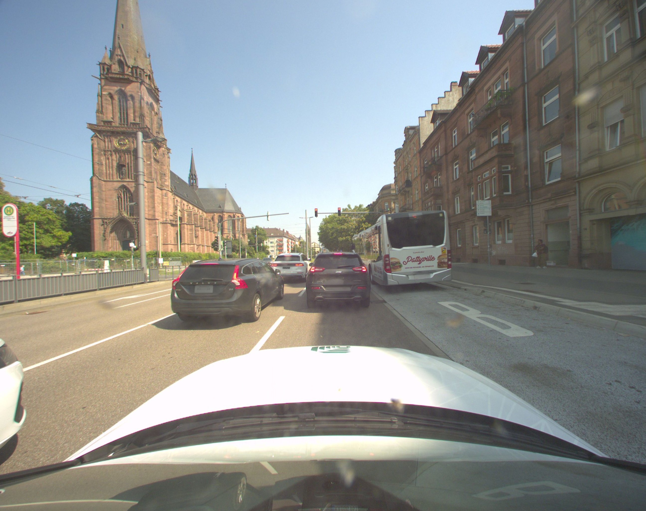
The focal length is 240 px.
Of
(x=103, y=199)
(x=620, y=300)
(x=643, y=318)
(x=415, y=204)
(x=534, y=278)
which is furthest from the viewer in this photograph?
(x=103, y=199)

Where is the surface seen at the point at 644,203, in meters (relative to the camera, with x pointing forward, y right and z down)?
(10.49, 13.75, -2.18)

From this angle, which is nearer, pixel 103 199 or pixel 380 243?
pixel 380 243

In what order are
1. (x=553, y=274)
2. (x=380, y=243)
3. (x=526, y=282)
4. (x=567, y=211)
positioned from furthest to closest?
1. (x=567, y=211)
2. (x=553, y=274)
3. (x=526, y=282)
4. (x=380, y=243)

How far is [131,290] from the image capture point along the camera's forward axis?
12.5 metres

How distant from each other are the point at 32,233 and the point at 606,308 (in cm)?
6960

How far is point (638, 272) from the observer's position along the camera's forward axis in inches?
416

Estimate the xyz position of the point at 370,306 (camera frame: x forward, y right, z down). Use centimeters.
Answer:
(674, 120, 143)

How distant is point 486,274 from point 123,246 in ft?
241

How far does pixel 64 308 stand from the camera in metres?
8.85

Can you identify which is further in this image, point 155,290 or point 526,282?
point 155,290

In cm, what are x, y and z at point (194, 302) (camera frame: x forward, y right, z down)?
(514, -283, 102)

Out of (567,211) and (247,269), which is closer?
(247,269)

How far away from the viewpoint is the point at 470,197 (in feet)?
75.9

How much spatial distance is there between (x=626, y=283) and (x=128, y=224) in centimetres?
7476

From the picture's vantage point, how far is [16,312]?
25.8 ft

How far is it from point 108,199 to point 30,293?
64.4 meters

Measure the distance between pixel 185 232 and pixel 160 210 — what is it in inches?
323

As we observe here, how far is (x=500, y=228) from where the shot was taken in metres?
20.4

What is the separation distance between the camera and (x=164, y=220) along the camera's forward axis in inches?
2570

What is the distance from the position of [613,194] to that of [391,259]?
12739mm

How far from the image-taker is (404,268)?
881cm

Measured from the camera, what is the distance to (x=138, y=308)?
305 inches
